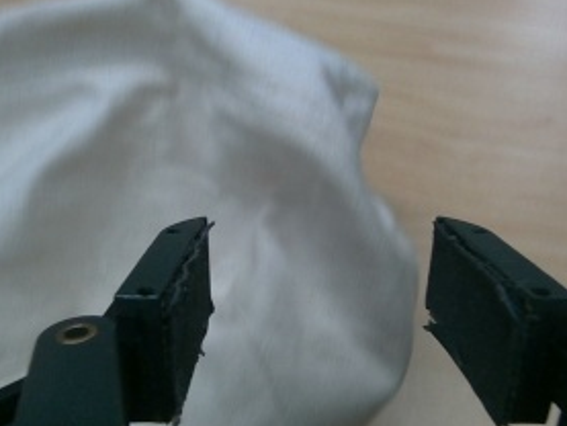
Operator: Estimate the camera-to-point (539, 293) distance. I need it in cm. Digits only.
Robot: 7.0
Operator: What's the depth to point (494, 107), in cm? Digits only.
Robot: 26.6
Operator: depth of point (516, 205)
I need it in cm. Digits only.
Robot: 21.9
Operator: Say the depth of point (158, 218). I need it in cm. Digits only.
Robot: 19.1
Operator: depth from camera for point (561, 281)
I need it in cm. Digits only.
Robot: 19.3
